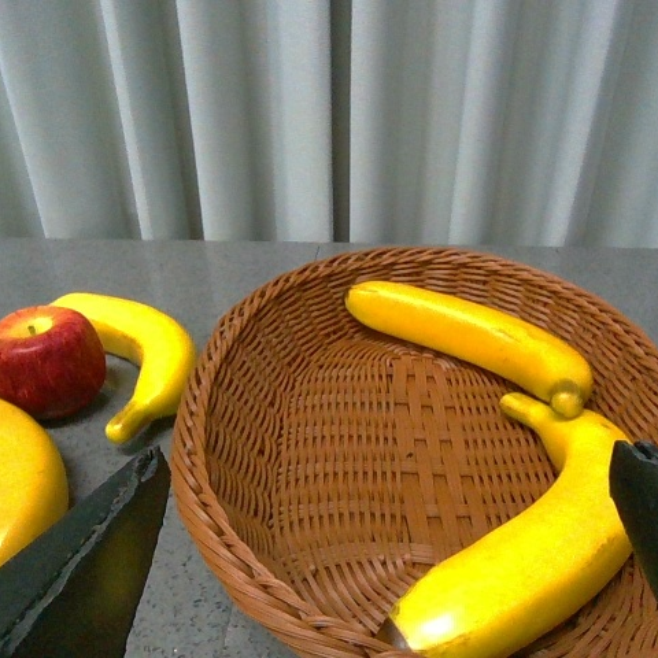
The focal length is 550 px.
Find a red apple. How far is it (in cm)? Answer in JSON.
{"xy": [43, 350], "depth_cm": 33.4}
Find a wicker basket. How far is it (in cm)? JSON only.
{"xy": [344, 453], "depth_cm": 31.8}
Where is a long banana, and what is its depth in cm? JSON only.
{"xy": [509, 588], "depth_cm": 20.3}
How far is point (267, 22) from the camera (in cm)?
56.5
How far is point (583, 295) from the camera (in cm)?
36.5
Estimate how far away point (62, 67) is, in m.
0.595
